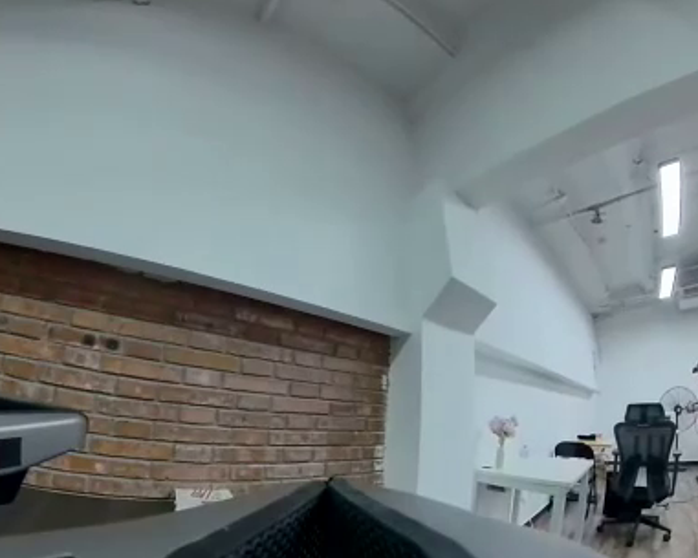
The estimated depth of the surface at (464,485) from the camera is 991 mm.
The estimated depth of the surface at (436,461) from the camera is 940 mm.
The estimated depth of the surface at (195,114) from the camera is 898 mm.
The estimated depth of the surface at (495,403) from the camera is 1708 mm.
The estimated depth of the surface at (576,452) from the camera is 2008 mm.
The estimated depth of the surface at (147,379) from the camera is 646 mm.
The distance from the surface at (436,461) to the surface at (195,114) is 1629 mm.
